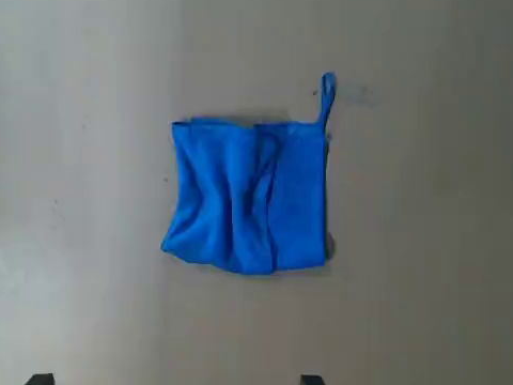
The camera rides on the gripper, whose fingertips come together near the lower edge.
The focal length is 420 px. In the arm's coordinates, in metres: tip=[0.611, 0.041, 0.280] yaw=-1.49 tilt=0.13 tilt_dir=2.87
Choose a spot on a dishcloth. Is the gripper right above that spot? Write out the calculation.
Dishcloth: at (251, 194)
Where the gripper would land: (206, 228)
Offset right in the image ~ 0.044 m
Offset up in the image ~ 0.033 m
Image right, in the arm's axes = (cos(yaw), sin(yaw)) = (cos(-1.49), sin(-1.49)) = (0.081, -0.997)
Image up, in the arm's axes = (-sin(yaw), cos(yaw)) = (0.997, 0.081)
Move = offset right * image right + offset up * image up = 0.044 * (0.081, -0.997) + 0.033 * (0.997, 0.081) = (0.036, -0.041) m
Target = tip + move = (0.611, 0.041) + (0.036, -0.041) = (0.647, 0.000) m
Distance to move = sqrt(0.036**2 + (-0.041)**2) = 0.055 m
Lined up (within 0.02 m)? 0.055 >= 0.02, so no
